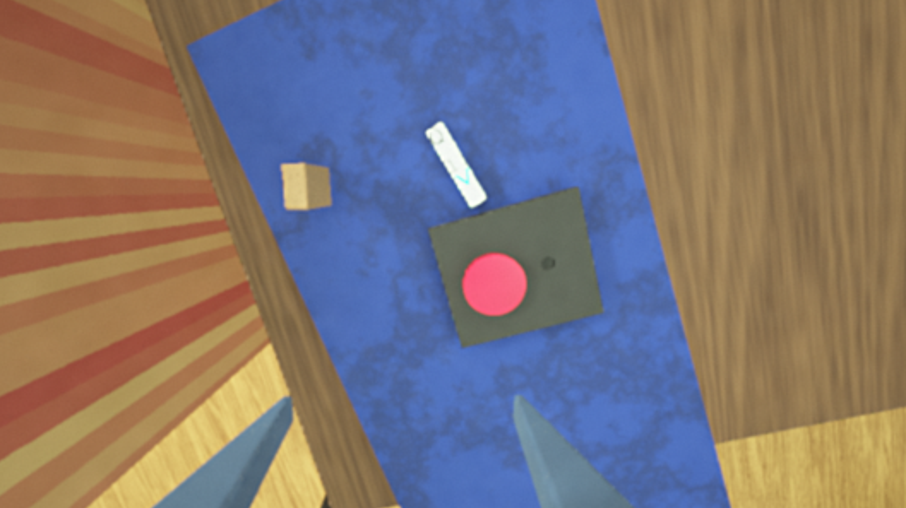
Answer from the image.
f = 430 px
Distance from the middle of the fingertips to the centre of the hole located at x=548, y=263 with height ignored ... 3 inches
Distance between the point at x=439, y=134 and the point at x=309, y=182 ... 3 inches
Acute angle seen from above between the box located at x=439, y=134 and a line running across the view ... 58°
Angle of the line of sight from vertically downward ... 9°
